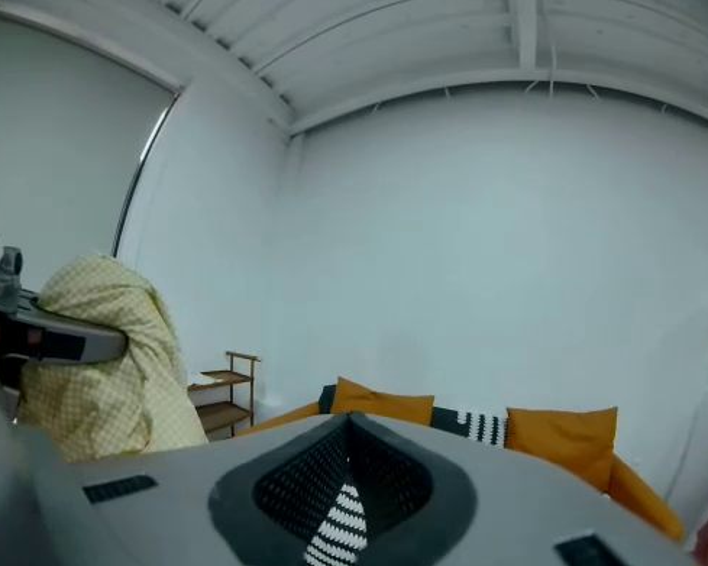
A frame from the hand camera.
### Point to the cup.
I don't see the cup anywhere in the frame.

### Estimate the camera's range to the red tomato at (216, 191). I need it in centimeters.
I can't answer that: there isn't a red tomato in the photo.

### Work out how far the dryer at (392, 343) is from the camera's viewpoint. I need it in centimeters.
I'd need a view that shows the dryer, and this one doesn't.

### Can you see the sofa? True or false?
True

